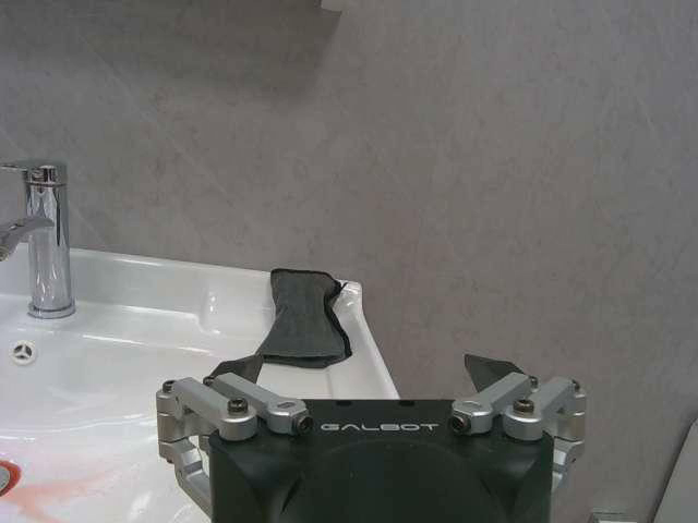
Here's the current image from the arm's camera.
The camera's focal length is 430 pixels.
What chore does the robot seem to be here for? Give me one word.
Cleaning
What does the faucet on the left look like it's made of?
It looks like shiny chrome-plated metal.
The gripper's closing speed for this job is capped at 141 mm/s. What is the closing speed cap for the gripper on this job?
The gripper's closing speed is capped at 141 mm/s.
Please determine how far apart the dark towel at (303, 320) and point (293, 309) are.
21 millimetres
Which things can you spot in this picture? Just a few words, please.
Sink, tap, folded cloth, robot gripper, grey wall
Guess how far the dark towel at (303, 320) is from the lens.
507 millimetres
How much extra distance from the camera does point (100, 230) have compared with the chrome tap at (44, 241)?
84 millimetres
